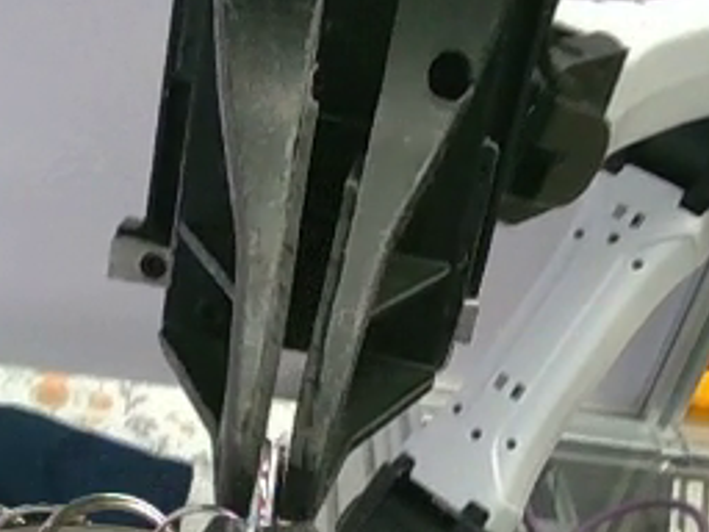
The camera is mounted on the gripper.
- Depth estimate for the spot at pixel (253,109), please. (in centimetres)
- approximately 18.1 centimetres
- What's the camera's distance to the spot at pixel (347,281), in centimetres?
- approximately 16.7 centimetres
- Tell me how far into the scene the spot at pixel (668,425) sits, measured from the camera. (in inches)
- approximately 35.8 inches
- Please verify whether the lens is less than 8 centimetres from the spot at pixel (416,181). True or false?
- false
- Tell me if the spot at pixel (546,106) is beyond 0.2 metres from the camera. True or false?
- true
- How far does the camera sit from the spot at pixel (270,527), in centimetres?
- approximately 13.6 centimetres
